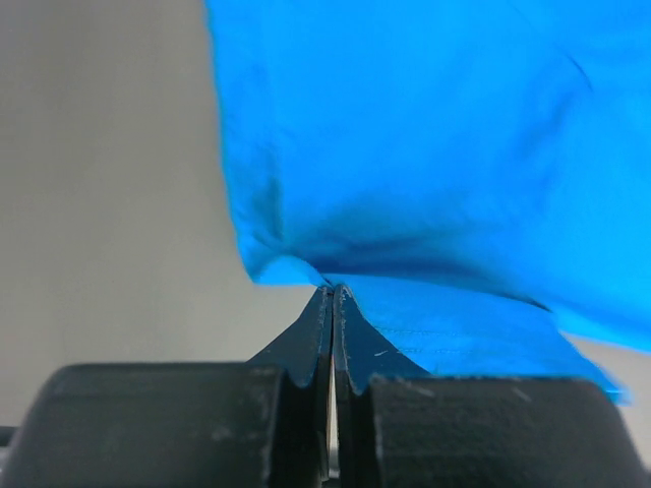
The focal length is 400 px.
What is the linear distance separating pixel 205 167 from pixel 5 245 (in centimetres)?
13.8

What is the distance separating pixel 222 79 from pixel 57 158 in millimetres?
110

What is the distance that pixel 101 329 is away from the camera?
10.36 inches

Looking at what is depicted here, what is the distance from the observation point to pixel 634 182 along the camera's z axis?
239mm

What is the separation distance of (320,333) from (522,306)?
0.673ft

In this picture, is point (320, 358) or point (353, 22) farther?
point (353, 22)

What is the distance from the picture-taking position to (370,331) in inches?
3.87

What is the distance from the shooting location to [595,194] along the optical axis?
241mm

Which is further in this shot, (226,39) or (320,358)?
(226,39)

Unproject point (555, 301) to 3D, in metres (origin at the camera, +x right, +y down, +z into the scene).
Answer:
(0.149, 0.038, 0.261)

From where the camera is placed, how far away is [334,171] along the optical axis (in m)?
0.226

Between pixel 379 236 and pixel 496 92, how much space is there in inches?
4.08

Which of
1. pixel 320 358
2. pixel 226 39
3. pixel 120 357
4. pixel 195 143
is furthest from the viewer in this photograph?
pixel 120 357

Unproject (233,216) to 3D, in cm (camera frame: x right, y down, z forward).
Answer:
(-5.7, -1.7, 23.3)

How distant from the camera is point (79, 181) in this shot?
0.767ft

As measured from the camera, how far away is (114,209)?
239 mm

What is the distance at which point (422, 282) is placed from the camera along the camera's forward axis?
0.250 meters
